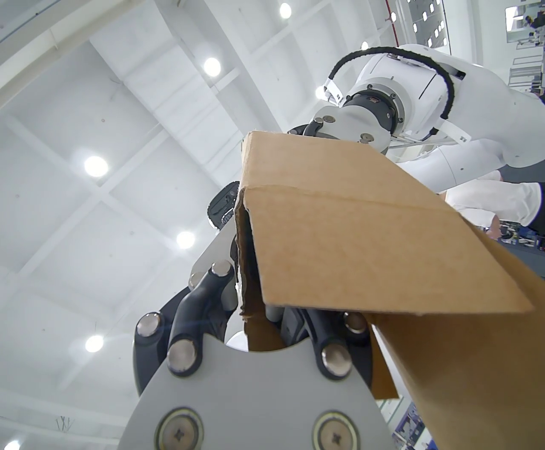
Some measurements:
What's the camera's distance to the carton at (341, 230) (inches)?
3.0 inches.
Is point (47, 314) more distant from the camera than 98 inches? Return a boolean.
True
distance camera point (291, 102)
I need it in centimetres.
418.5 centimetres.
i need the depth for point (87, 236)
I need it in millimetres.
3423 millimetres.
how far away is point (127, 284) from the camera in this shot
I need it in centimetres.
397.2 centimetres.
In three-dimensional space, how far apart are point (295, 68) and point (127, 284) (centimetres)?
547.5 centimetres.
